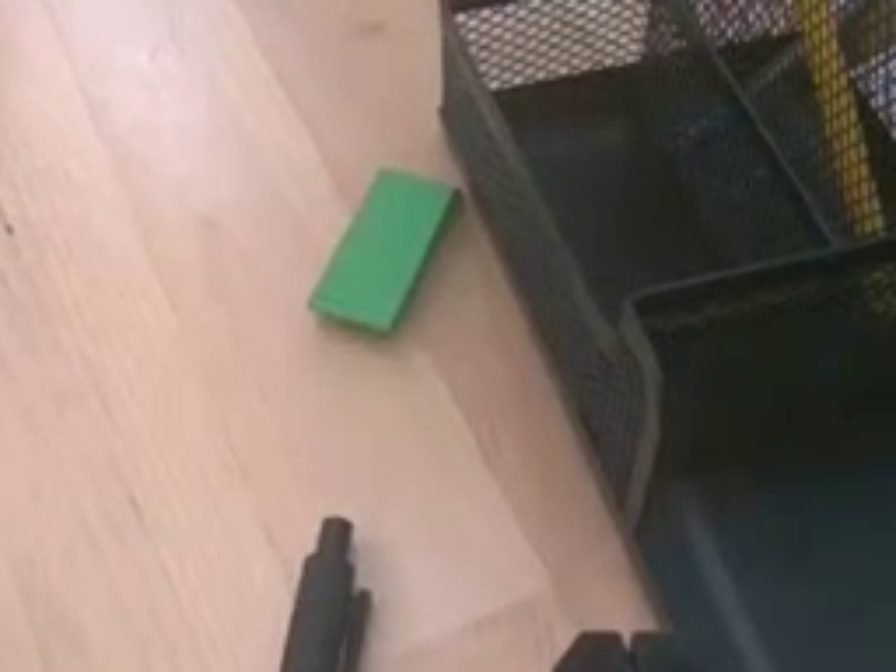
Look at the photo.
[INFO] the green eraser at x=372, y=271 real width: 2.0 centimetres
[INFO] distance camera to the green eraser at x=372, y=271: 25.4 centimetres
